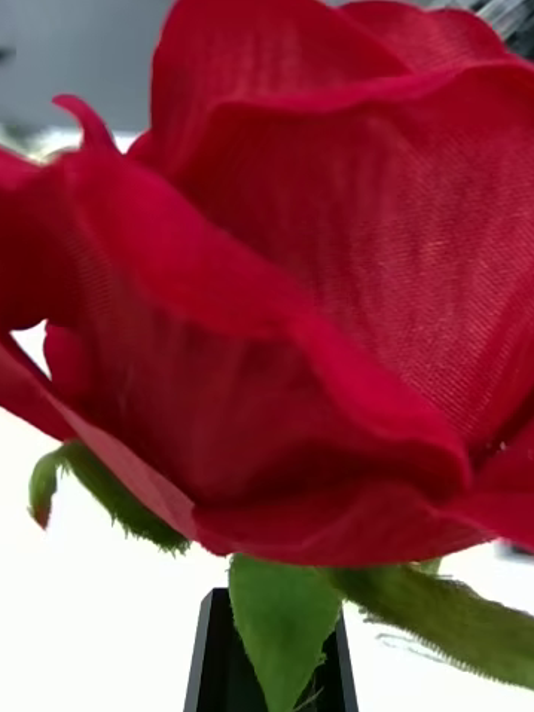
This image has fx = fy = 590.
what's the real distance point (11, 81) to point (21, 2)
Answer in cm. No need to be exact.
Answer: ~35 cm
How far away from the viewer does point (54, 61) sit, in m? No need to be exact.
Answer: ~1.55 m
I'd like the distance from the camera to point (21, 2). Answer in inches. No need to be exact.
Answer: ~63 in
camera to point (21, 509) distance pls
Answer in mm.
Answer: ~343 mm
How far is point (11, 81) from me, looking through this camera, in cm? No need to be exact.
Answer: ~144 cm
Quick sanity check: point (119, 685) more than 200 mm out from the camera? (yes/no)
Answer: yes
